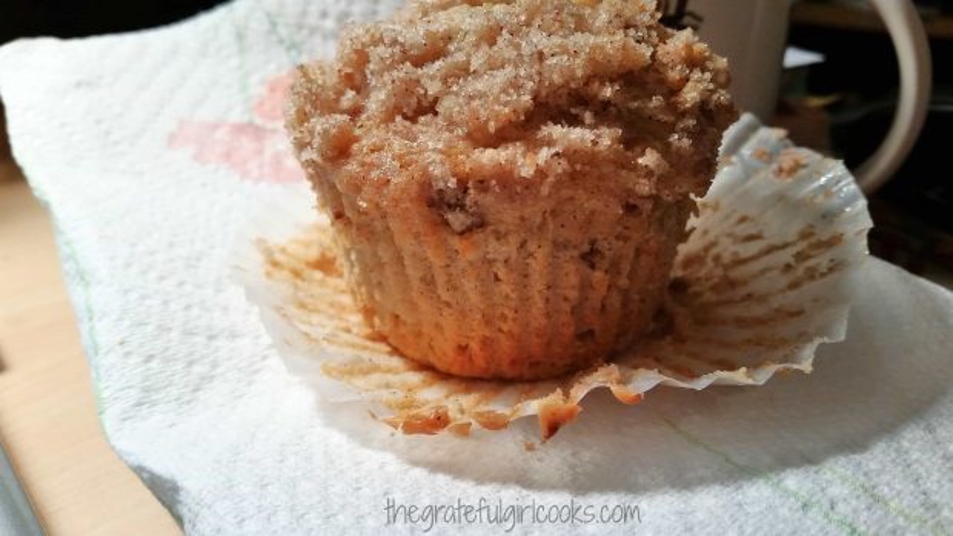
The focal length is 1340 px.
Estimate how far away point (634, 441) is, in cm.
21.8
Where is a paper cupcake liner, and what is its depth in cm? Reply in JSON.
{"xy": [701, 337], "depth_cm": 24.6}
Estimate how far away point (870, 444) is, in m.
0.22
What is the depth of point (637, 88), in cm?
22.8
